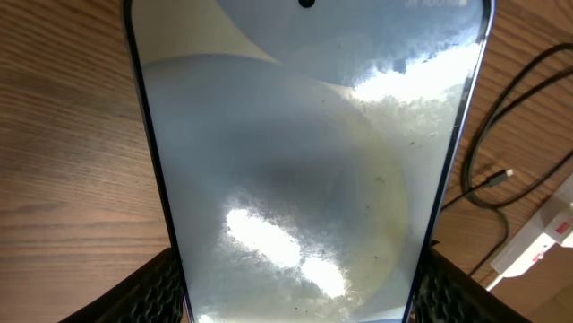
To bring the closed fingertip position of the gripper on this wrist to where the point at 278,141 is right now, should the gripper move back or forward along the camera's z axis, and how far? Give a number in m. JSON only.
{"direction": "back", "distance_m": 0.022}

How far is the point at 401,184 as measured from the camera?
3.11 inches

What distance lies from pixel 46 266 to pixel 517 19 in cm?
42.7

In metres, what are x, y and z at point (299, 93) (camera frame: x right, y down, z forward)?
(0.003, -0.016, 0.069)

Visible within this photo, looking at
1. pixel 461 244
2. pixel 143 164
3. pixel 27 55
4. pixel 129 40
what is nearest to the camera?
pixel 129 40

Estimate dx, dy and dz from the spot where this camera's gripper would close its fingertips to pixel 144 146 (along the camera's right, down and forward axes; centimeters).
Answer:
(-9.8, -4.4, 10.7)

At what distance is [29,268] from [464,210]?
0.45 meters

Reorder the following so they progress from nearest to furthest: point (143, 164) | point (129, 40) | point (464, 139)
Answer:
point (129, 40)
point (143, 164)
point (464, 139)

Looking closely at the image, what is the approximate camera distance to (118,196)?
0.712 feet

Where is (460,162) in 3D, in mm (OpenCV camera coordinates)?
(183, 1, 305)

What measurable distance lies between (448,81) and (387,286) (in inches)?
2.55

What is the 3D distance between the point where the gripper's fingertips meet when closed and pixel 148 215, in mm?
179

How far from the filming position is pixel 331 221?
0.273 ft

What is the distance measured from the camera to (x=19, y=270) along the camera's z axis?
9.06 inches

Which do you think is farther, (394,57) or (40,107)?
(40,107)

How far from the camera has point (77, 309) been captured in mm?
271

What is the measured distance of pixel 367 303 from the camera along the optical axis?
0.316 ft

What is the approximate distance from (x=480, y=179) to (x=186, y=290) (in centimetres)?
35.1

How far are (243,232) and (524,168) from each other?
394mm

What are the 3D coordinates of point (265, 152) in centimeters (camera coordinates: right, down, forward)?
(-0.6, -0.2, 7.5)

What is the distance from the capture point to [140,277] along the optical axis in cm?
7.5

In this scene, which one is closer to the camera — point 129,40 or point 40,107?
point 129,40

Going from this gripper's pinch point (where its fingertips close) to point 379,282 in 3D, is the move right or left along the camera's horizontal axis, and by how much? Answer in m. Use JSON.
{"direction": "right", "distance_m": 0.030}

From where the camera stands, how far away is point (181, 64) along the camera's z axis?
0.214 ft

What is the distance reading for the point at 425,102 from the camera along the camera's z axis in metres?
0.07

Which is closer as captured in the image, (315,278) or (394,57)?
(394,57)
